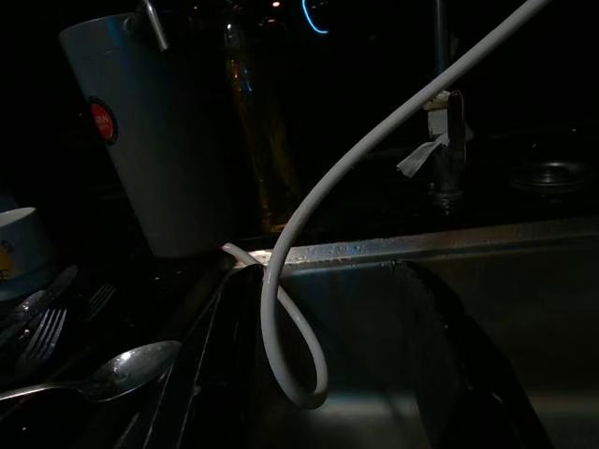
In terms of distance from the camera, does the spot at pixel <451, 365> exceed the spot at pixel <74, 69>?
=> no
How far from the spot at pixel <451, 365> is the spot at pixel <74, 69>?
=> about 42.0 cm
am i right that the spot at pixel <256, 155> is further from camera than the spot at pixel <121, 85>
=> yes
So how far away from us is the spot at pixel <310, 406> in this picture?
=> about 30.7 cm
I'd like the distance from the camera to the spot at pixel <562, 291>.
=> about 34.6 cm
12 cm: is the spot at pixel <7, 387> farther than that from the camera?
=> yes
Q: distance between the spot at pixel <256, 155> and the spot at pixel <121, 85>?
=> about 14.5 cm
